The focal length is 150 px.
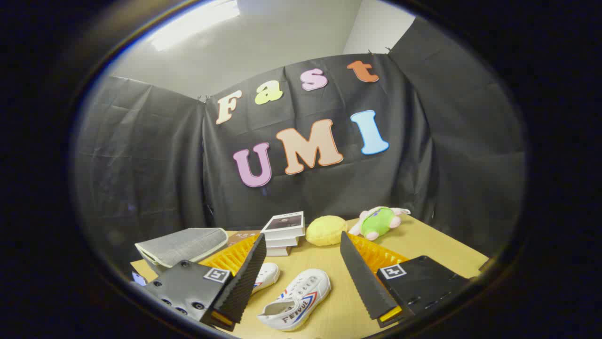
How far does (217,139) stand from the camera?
1.204 m

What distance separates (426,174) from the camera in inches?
29.09

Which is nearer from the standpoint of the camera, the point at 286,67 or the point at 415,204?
the point at 415,204

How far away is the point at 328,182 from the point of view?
991mm

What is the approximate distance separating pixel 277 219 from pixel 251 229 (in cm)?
52.3

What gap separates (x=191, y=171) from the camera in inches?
41.60

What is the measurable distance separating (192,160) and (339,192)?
1.246 meters

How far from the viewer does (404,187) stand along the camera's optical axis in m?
0.820

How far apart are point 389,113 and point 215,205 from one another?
5.046 feet

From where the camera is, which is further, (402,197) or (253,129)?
(253,129)

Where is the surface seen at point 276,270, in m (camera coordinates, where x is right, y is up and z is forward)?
(-0.083, -0.312, 0.361)

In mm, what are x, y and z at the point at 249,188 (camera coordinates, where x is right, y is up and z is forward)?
(-421, -114, 1123)

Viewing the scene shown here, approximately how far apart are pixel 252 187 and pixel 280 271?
2.696 ft

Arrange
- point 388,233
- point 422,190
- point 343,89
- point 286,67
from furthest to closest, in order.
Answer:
point 286,67 > point 343,89 > point 422,190 > point 388,233

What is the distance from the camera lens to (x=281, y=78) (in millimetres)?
1097

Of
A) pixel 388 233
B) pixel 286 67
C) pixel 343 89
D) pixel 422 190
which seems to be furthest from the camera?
pixel 286 67

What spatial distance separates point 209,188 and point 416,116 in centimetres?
170.2

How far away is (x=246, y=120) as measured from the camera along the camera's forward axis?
3.811 ft

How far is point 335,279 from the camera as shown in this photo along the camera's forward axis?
318 millimetres

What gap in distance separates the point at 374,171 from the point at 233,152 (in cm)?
108.1

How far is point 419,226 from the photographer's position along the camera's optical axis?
456 millimetres

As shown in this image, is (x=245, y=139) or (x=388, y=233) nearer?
(x=388, y=233)

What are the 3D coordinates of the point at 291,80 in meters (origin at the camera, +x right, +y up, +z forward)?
(-0.113, 0.921, 1.067)
